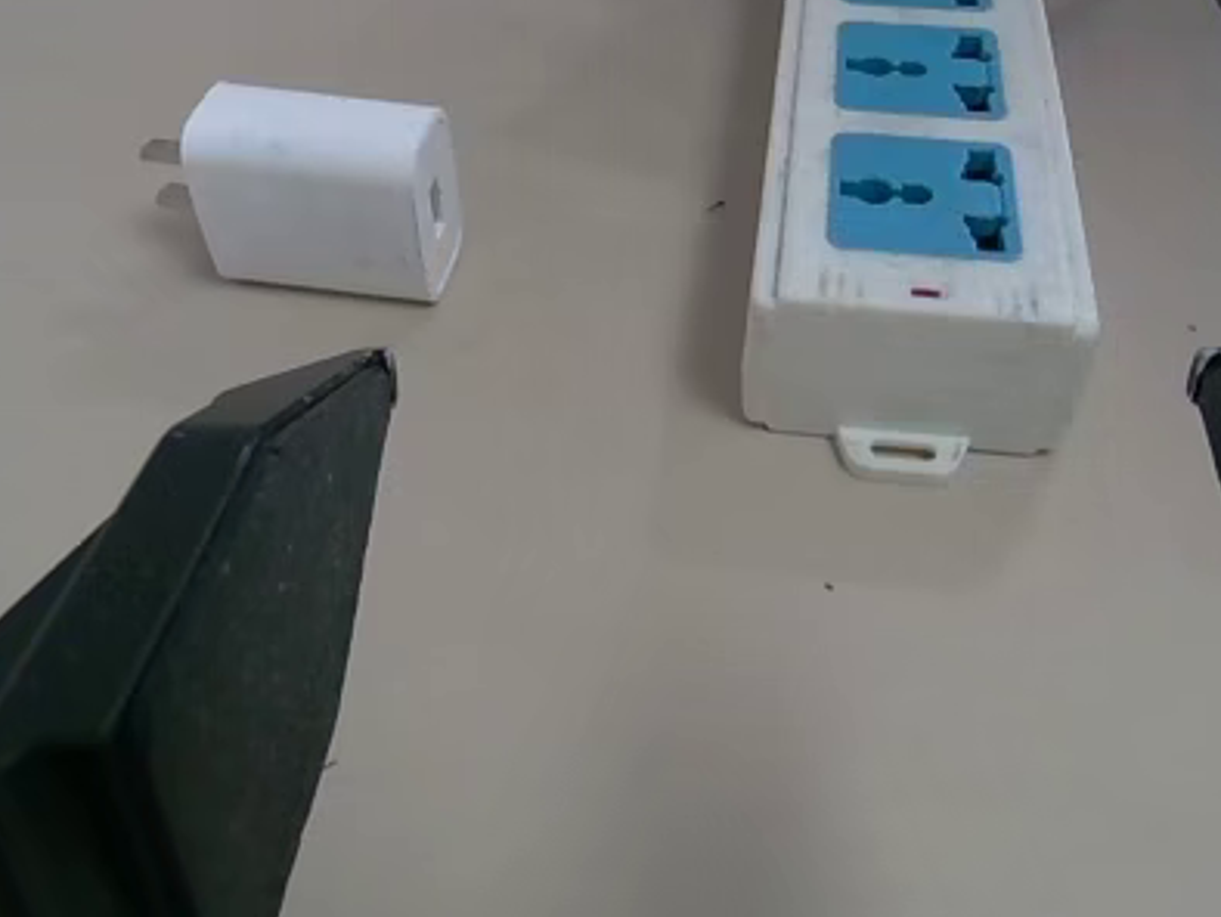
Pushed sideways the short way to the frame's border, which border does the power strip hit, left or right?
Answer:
right
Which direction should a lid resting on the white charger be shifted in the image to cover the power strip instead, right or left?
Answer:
right
